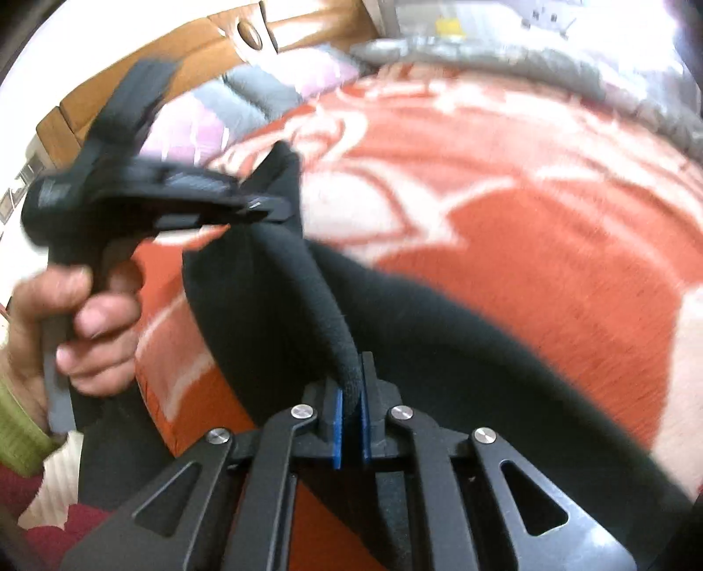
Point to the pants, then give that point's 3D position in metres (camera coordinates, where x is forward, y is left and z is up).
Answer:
(418,343), at (0.144, -0.039, -0.030)

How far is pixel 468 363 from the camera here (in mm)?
129

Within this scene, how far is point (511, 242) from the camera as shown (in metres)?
0.217

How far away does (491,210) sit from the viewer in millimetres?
248

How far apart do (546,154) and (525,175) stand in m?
0.088

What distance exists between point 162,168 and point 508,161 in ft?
1.256

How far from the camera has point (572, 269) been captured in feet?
0.585

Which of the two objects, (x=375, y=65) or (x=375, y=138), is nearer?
(x=375, y=138)

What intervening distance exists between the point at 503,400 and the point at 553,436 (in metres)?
0.039

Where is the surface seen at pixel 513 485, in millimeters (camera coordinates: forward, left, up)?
(48, -45, -53)

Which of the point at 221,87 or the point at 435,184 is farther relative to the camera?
the point at 221,87

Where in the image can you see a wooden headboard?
(185,57)

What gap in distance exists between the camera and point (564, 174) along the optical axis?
0.250 meters

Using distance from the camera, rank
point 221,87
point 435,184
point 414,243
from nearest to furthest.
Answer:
1. point 414,243
2. point 435,184
3. point 221,87

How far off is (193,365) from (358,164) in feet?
1.128

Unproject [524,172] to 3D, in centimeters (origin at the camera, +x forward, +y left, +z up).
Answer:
(27.1, -22.7, 15.1)

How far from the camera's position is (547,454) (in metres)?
0.092

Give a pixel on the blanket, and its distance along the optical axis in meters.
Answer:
(571, 272), 0.177 meters

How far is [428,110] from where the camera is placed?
458 mm

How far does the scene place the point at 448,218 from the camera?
25.9 cm
